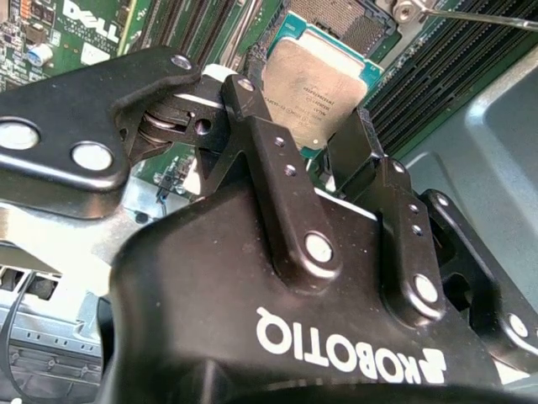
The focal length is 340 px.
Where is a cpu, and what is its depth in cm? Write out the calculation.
Position in the image: (324, 80)
Edge pixels: (268, 62), (349, 113)
Apparent size = sqrt((349 - 268)**2 + (113 - 62)**2) = 96 px
Physical size ~ 3.7 cm
Depth = focal length * physical size / apparent size = 340 * 3.7 / 96 = 13.1 cm
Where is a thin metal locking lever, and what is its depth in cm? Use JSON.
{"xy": [479, 17], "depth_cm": 12.3}
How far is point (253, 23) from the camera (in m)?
0.16
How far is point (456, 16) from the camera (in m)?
0.13
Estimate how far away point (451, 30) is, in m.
0.16
